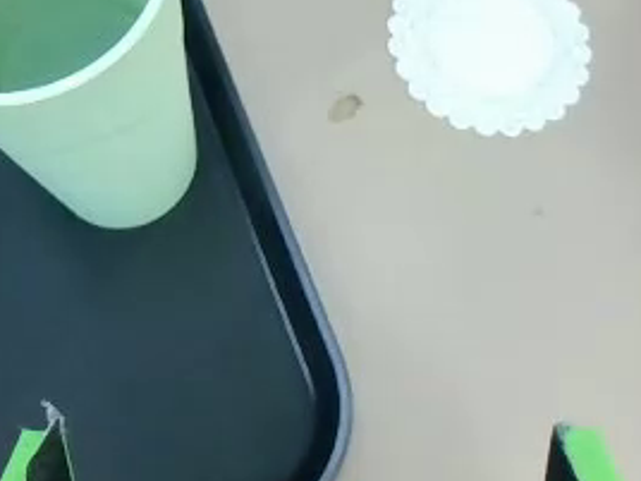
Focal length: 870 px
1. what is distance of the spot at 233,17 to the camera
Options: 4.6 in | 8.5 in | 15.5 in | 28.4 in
15.5 in
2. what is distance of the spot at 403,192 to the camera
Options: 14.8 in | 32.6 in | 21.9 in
14.8 in
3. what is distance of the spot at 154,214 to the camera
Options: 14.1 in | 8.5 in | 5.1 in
14.1 in
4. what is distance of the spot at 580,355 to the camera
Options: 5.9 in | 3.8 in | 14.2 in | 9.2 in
14.2 in
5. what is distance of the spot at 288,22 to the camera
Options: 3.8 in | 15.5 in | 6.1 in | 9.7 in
15.5 in
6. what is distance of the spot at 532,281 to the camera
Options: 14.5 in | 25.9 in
14.5 in
